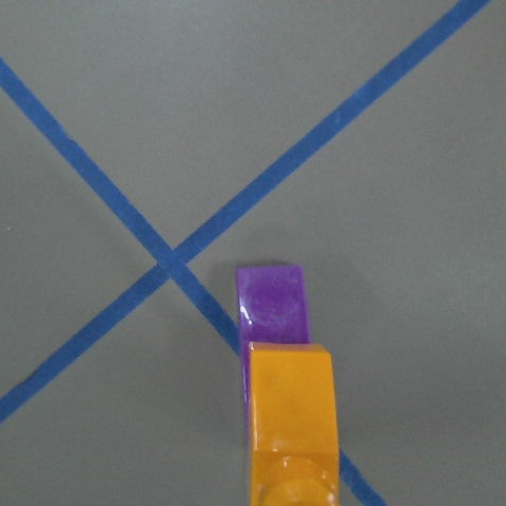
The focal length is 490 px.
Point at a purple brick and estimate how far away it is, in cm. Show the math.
Pixel: (271, 302)
Opposite edges: (239, 327), (308, 322)
Size in pixels = sqrt((308 - 239)**2 + (327 - 322)**2) = 69 px
Real size ~ 3.0 cm
Depth = focal length * real size / size in pixels = 490 * 3.0 / 69 = 21.3 cm
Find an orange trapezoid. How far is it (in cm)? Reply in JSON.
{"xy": [292, 406], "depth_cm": 17.1}
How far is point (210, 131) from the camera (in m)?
0.243
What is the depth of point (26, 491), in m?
0.252
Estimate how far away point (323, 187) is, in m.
0.241
